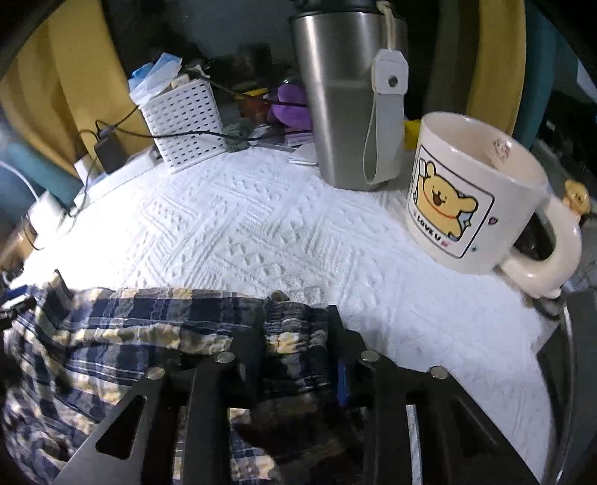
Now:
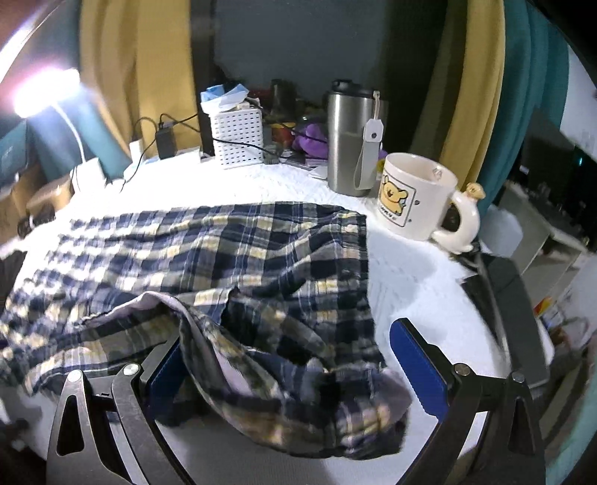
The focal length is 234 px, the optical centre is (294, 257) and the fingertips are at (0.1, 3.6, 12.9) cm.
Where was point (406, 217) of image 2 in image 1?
[468, 244]
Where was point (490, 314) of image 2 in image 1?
[564, 397]
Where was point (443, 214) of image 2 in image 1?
[521, 229]
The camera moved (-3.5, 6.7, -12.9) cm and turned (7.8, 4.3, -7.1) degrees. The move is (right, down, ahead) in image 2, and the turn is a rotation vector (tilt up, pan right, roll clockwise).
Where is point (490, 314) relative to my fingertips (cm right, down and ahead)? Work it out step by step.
In image 1: (564, 397)
Lens distortion: too large to triangulate
Depth by eye ≈ 16.7 cm
Right of the camera ≈ 19.9 cm
Down from the camera ≈ 5.8 cm
Offset = (right, down, depth) − fingertips = (19.9, 5.8, 16.7) − (0.1, 3.6, 12.9) = (19.8, 2.2, 3.8) cm
Between the fingers? no
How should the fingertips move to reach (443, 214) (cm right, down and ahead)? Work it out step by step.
In image 1: (521, 229)
Lens distortion: too large to triangulate
Depth by eye ≈ 23.8 cm
Right of the camera ≈ 18.1 cm
Down from the camera ≈ -5.2 cm
Offset = (right, down, depth) − fingertips = (18.1, -5.2, 23.8) − (0.1, 3.6, 12.9) = (18.0, -8.8, 10.9) cm
Between the fingers? no
